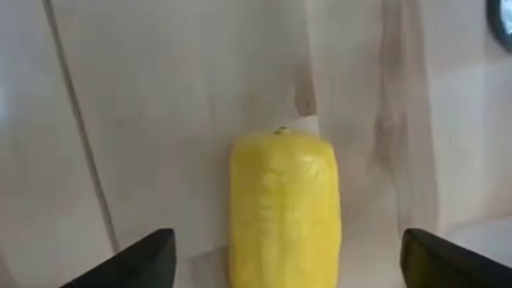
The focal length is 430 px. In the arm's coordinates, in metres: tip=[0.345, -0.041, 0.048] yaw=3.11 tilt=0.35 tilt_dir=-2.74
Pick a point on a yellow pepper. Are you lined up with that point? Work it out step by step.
Yellow pepper: at (283, 261)
Where the gripper would land: (265, 219)
Gap right in the picture ≈ 0.007 m
Gap up in the picture ≈ -0.016 m
Picture right, in the arm's axes = (cos(yaw), sin(yaw)) = (cos(3.11), sin(3.11)) = (-1.000, 0.032)
Picture up, in the arm's axes = (-sin(yaw), cos(yaw)) = (-0.032, -1.000)
Move = gap right · picture right + gap up · picture up = 0.007 · (-1.000, 0.032) + (-0.016) · (-0.032, -1.000) = (-0.006, 0.016) m
Goal = tip + move = (0.345, -0.041) + (-0.006, 0.016) = (0.339, -0.025) m
Distance to move = √((-0.006)² + 0.016²) = 0.017 m
Lined up (within 0.02 m)? 0.017 < 0.02, so yes
